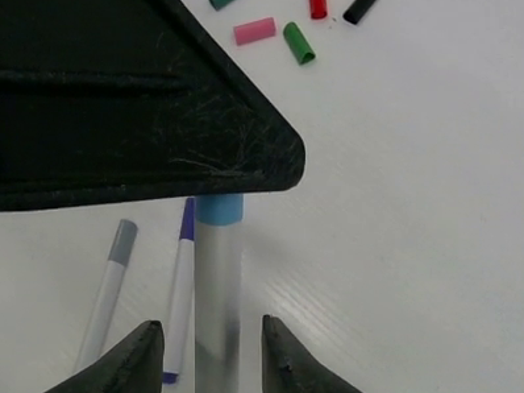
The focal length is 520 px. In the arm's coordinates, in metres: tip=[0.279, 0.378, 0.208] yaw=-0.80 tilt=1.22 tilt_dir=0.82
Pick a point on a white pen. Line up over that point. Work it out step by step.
White pen: at (219, 214)
Spot straight below the gripper: (210, 330)
Error right in the image ≈ 0.007 m
Error up in the image ≈ 0.026 m
Image right, in the arm's axes = (cos(yaw), sin(yaw)) = (cos(-0.80), sin(-0.80)) = (0.697, -0.717)
Image up, in the arm's axes = (-sin(yaw), cos(yaw)) = (0.717, 0.697)
Move = error right · image right + error up · image up = 0.007 · (0.697, -0.717) + 0.026 · (0.717, 0.697) = (0.024, 0.013) m
New position = tip + move = (0.279, 0.378) + (0.024, 0.013) = (0.303, 0.391) m
Distance to move = √(0.024² + 0.013²) = 0.027 m
Lined up to begin with (within 0.02 m)? 0.027 ≥ 0.02, so no
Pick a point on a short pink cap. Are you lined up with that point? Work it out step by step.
Short pink cap: at (257, 29)
Spot straight below the gripper: (210, 330)
Error right in the image ≈ 0.006 m
Error up in the image ≈ 0.255 m
Image right, in the arm's axes = (cos(yaw), sin(yaw)) = (cos(-0.80), sin(-0.80)) = (0.697, -0.717)
Image up, in the arm's axes = (-sin(yaw), cos(yaw)) = (0.717, 0.697)
Move = error right · image right + error up · image up = 0.006 · (0.697, -0.717) + 0.255 · (0.717, 0.697) = (0.187, 0.173) m
New position = tip + move = (0.279, 0.378) + (0.187, 0.173) = (0.466, 0.551) m
Distance to move = √(0.187² + 0.173²) = 0.255 m
Lined up (within 0.02 m)? 0.255 ≥ 0.02, so no
